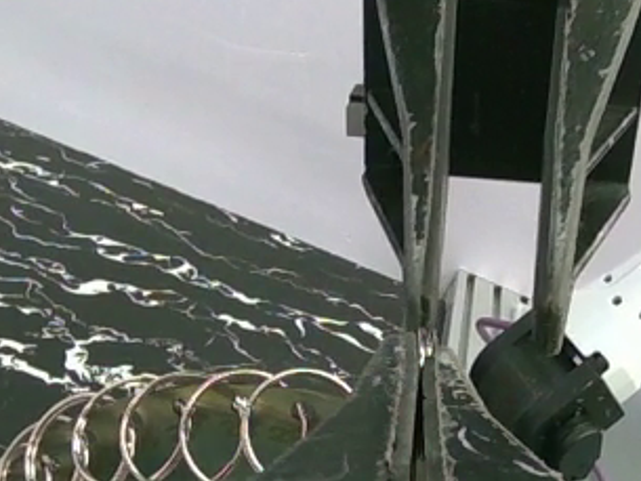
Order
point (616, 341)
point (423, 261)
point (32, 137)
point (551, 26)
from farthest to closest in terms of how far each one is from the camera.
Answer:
point (32, 137)
point (616, 341)
point (551, 26)
point (423, 261)

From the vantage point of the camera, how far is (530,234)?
0.81m

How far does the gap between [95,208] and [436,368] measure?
0.63 metres

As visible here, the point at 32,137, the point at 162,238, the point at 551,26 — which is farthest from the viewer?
the point at 32,137

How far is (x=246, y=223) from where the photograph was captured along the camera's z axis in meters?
0.78

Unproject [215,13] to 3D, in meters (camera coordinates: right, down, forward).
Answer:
(-0.092, -0.204, 0.761)

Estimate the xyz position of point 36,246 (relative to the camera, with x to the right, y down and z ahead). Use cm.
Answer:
(-21.2, 0.5, 65.3)

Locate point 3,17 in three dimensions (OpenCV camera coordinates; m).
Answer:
(-0.290, -0.206, 0.808)

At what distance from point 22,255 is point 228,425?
0.21 metres

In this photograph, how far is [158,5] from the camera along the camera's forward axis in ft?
2.53

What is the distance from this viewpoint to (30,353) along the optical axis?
555 mm

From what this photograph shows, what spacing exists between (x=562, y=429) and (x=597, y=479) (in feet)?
0.64

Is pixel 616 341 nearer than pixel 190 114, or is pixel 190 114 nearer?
pixel 616 341

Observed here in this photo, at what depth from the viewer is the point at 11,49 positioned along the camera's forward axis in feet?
2.69

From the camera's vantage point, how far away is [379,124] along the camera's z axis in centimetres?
21.9

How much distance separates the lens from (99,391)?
0.52 m

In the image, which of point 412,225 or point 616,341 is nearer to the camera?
point 412,225

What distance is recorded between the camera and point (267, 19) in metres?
0.75

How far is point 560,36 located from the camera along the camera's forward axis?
17.0 cm

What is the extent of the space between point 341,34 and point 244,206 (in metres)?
0.19

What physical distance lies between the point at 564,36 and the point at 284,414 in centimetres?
44.7

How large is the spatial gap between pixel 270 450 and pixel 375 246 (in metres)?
0.30

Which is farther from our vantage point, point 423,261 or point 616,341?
point 616,341
